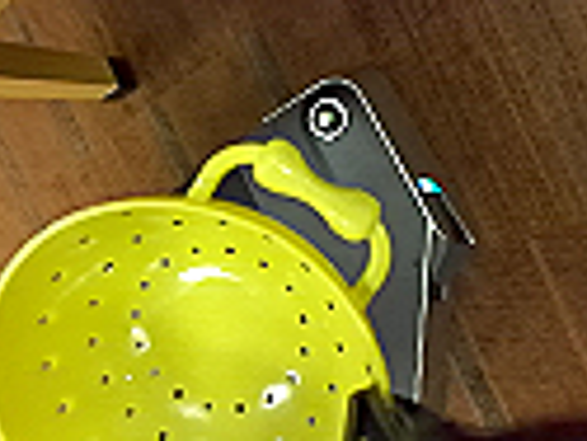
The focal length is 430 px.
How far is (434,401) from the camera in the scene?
65.1cm

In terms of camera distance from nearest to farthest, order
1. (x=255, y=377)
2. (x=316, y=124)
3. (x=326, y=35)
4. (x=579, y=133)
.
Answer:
(x=255, y=377) → (x=316, y=124) → (x=579, y=133) → (x=326, y=35)

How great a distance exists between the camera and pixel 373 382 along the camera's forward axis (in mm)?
139

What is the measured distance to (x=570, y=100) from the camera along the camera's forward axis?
69.2 cm

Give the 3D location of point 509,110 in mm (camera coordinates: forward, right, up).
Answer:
(732, 382, 196)

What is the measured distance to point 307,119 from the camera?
59.3cm

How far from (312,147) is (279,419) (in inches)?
18.57

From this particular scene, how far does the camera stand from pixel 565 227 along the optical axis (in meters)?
0.74

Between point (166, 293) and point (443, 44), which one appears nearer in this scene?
point (166, 293)

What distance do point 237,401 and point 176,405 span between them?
0.87 inches

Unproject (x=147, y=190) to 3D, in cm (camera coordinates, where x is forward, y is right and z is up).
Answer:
(114.5, -38.4, 8.1)

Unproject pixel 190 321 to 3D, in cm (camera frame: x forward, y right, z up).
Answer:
(15.7, -3.8, -3.7)

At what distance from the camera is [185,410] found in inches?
6.14

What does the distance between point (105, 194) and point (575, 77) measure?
3.755 ft

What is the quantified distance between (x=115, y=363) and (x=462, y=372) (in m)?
0.90

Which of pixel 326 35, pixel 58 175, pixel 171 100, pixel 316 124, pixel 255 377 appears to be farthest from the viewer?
pixel 58 175

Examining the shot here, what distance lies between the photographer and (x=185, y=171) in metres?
1.07

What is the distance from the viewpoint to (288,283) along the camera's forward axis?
15.6 centimetres

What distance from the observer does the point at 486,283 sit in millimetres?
823

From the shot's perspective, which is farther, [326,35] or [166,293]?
[326,35]

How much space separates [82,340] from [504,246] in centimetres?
79.7

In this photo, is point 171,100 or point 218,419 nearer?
point 218,419

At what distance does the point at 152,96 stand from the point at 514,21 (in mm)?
804
